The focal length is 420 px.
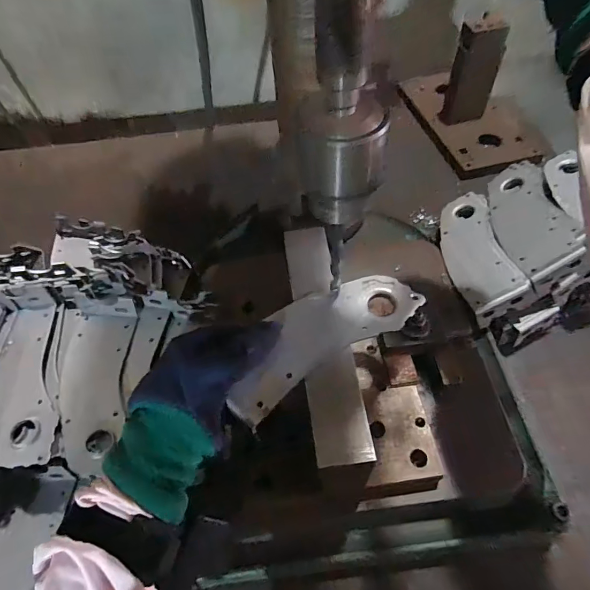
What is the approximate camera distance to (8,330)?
0.431 metres

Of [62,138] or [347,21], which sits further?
[62,138]

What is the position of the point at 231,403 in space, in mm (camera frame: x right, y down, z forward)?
(-46, 79, 305)

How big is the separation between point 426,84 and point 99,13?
791 mm

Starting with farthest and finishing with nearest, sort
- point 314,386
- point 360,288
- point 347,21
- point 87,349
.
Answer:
point 87,349 → point 360,288 → point 314,386 → point 347,21

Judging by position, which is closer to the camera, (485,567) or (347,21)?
(347,21)

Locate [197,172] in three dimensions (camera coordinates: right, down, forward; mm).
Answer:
(-162, -203, 703)

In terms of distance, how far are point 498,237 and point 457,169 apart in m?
0.237

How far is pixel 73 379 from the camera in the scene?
419mm

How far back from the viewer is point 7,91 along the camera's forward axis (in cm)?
109.3

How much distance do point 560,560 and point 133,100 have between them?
130.9 centimetres

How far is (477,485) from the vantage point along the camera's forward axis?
0.404m

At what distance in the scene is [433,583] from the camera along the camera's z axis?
39.5 centimetres

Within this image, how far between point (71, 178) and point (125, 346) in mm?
453

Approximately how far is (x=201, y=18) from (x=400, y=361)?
1.757 feet

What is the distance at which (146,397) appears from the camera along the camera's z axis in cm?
29.0

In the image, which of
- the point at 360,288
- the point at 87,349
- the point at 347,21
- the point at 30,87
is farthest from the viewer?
the point at 30,87

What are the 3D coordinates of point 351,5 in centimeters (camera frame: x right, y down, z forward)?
(2.3, -11.8, 17.2)

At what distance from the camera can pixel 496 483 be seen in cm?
40.1

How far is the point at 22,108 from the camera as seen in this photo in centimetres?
113.5

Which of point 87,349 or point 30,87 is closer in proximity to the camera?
point 87,349

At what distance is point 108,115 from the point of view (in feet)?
3.904

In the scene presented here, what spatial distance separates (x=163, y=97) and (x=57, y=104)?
0.275 meters
